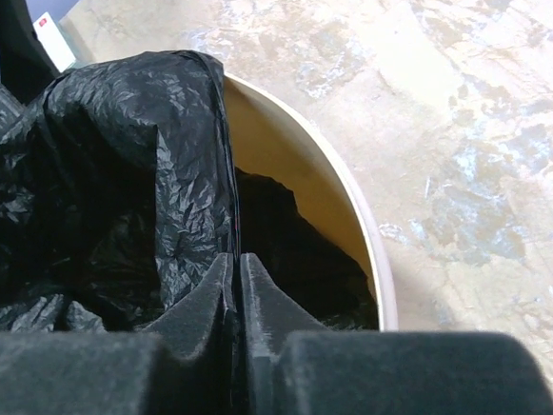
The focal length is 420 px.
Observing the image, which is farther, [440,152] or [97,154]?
[440,152]

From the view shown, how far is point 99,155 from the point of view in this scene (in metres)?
0.211

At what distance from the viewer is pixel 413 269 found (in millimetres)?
370

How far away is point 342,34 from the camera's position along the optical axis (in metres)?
0.444

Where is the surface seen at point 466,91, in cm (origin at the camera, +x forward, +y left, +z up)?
(39.4, -17.3, 10.5)

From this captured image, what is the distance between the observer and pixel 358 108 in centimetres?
41.9

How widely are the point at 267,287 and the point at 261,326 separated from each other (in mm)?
25

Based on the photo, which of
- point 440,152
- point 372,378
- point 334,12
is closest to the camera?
point 372,378

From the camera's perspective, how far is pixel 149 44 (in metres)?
0.520

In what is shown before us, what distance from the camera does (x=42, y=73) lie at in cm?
29.5

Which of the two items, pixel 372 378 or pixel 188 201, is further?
pixel 188 201

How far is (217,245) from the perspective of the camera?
0.144 m

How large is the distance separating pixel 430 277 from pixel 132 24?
47.5 cm

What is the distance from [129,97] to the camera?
0.535 feet

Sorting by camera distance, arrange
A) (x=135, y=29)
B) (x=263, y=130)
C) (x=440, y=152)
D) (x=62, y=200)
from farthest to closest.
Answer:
(x=135, y=29) → (x=440, y=152) → (x=62, y=200) → (x=263, y=130)

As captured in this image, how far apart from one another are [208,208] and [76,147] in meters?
0.105

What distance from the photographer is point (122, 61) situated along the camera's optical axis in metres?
0.183

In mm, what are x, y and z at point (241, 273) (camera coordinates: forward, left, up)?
(119, 10, -19)

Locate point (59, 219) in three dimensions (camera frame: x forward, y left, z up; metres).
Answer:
(0.233, 0.128, -0.007)

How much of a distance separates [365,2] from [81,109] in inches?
14.19

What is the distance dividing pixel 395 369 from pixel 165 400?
21 millimetres

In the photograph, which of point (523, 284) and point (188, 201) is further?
point (523, 284)

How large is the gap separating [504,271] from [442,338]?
36.1cm
